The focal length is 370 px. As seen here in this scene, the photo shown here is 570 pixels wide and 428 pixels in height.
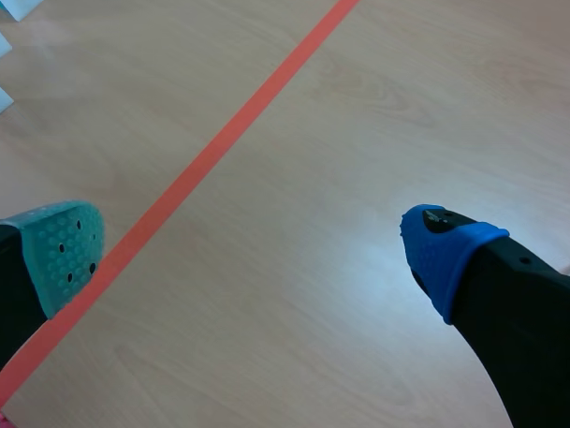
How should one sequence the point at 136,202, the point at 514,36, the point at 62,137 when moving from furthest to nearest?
the point at 514,36, the point at 62,137, the point at 136,202

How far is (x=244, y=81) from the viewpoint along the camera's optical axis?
0.388 metres

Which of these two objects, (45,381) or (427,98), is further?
(427,98)

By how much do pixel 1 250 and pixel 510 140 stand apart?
0.411m

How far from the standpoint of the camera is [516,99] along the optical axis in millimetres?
380

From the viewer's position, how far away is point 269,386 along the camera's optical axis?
27.6 cm

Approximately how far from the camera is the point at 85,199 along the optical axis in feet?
1.097

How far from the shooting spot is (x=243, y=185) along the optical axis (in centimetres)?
34.1

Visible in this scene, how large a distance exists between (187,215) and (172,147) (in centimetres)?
7.5

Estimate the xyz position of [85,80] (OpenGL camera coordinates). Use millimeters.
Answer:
(-215, 144, -389)

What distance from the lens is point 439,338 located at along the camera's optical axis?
0.290 m

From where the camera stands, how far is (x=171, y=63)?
398 millimetres

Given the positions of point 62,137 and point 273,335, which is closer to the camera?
point 273,335

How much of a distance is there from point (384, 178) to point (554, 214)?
0.159 meters

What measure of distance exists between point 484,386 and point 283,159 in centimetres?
25.1

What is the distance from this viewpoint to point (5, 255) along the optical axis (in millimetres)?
78

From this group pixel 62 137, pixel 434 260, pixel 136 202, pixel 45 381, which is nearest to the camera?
pixel 434 260

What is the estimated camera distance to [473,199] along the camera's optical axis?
336mm

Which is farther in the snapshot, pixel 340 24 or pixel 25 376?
pixel 340 24

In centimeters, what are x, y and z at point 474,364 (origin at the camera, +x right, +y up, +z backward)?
(14.7, -11.7, -28.2)

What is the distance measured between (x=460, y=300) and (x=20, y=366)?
0.326 meters

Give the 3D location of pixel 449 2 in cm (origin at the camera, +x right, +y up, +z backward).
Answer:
(20.1, 25.9, -43.7)

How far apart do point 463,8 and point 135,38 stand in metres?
0.391
